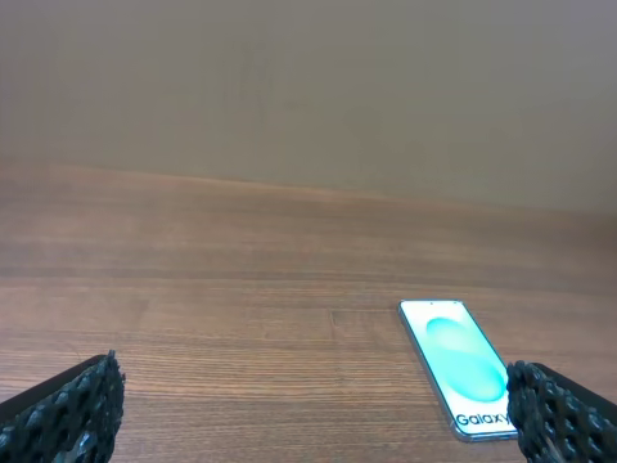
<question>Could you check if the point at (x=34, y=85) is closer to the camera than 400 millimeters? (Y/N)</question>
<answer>N</answer>
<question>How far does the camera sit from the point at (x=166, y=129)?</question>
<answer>577 millimeters</answer>
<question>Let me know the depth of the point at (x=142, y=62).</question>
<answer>531 millimeters</answer>
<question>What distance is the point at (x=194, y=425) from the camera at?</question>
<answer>273 millimeters</answer>
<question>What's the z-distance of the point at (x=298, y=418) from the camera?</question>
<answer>285 millimeters</answer>
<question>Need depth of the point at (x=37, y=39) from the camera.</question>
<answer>510 millimeters</answer>
